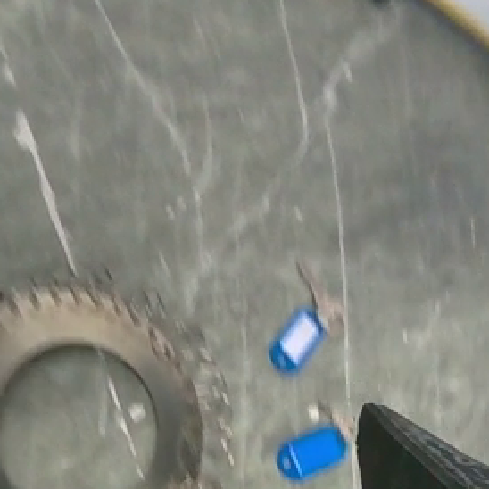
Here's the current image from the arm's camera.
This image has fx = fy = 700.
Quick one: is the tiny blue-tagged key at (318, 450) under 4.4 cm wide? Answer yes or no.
yes
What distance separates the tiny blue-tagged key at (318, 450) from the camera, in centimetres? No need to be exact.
40 cm
